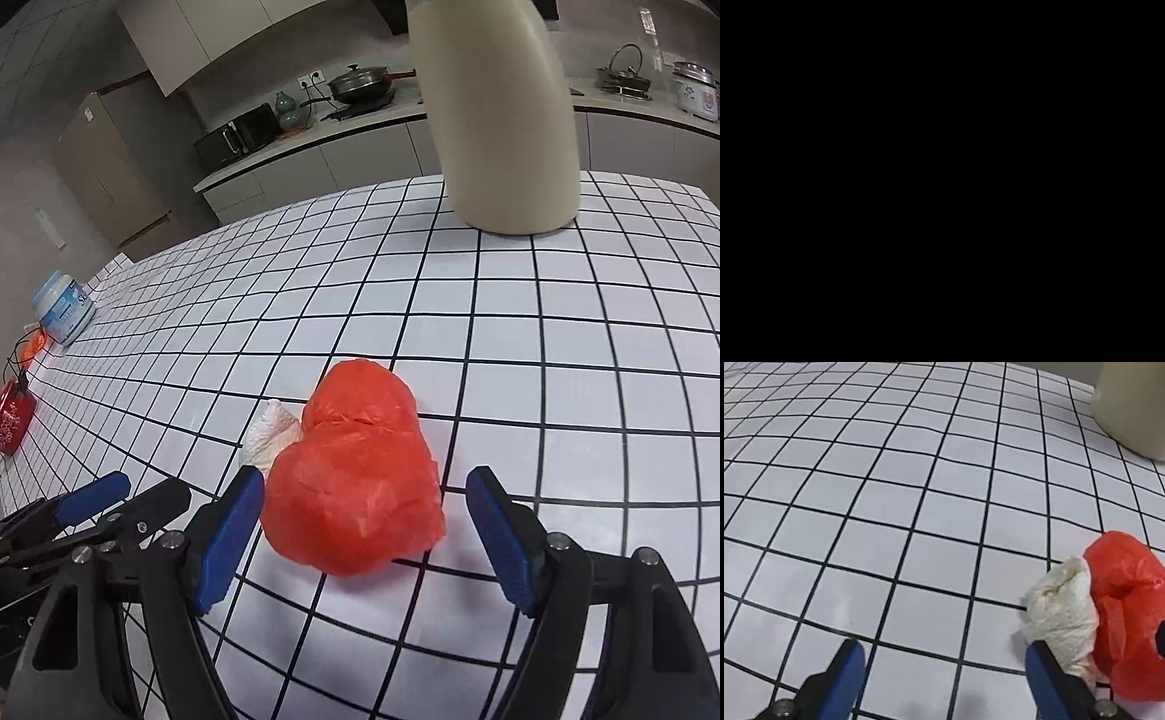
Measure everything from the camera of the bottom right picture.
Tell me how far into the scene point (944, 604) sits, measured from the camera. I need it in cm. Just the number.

17.6

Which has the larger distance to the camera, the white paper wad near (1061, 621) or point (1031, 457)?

point (1031, 457)

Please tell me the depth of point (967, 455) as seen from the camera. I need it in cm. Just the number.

25.8

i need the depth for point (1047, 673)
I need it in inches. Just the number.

3.6

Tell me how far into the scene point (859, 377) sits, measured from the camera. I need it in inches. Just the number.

13.4

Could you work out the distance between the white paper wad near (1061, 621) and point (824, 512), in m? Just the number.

0.166

